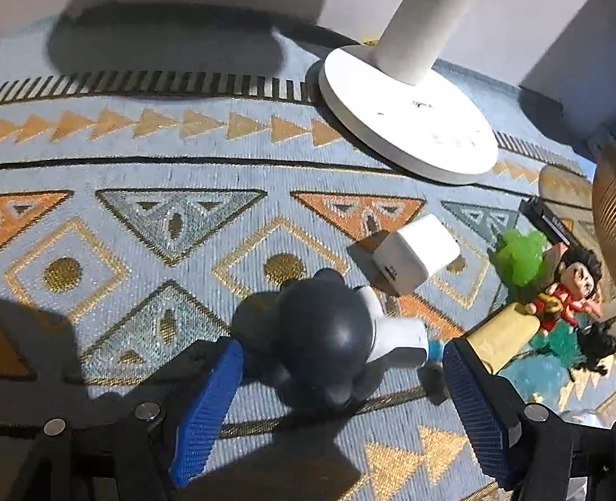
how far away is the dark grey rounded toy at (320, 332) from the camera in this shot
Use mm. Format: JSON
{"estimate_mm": 106}

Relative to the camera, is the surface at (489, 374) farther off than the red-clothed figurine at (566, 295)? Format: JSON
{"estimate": false}

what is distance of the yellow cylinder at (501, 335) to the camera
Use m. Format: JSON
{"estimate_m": 0.152}

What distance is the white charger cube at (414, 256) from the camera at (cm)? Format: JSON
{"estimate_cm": 14.6}

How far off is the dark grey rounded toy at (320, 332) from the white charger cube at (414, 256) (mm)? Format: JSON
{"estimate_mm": 62}

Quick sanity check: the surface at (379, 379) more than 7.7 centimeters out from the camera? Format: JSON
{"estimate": true}

